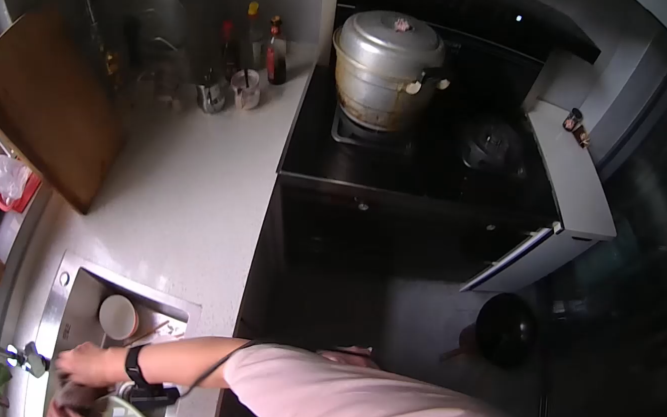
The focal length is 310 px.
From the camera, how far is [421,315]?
1386 millimetres

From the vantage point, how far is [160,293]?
0.597 meters

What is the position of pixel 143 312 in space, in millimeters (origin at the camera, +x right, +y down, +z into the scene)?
(-553, 323, 749)

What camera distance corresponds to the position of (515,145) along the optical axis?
0.918 m

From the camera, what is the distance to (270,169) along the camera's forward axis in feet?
2.629

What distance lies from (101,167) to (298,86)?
689mm

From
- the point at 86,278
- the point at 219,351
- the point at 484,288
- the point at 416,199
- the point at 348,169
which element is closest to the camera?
the point at 219,351

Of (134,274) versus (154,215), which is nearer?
(134,274)

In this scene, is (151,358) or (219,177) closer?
(151,358)

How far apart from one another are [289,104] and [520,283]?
50.74 inches

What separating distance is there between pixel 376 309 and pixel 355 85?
3.493ft

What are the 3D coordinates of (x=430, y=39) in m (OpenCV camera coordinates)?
(0.243, -0.411, 0.653)

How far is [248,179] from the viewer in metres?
0.780

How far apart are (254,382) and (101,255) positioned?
0.640 metres

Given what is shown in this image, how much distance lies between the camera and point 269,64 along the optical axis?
902mm

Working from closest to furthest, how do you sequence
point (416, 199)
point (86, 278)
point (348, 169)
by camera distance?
1. point (86, 278)
2. point (348, 169)
3. point (416, 199)

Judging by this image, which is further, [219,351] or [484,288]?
[484,288]

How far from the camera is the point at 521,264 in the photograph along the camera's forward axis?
46.44 inches

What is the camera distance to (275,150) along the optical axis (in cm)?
83.0

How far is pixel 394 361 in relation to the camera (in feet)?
4.278

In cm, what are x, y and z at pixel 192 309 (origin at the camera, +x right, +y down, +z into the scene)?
(-30.3, 22.6, 59.8)

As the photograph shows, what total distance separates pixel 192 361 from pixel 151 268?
0.436 metres

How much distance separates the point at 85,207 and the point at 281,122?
639 millimetres
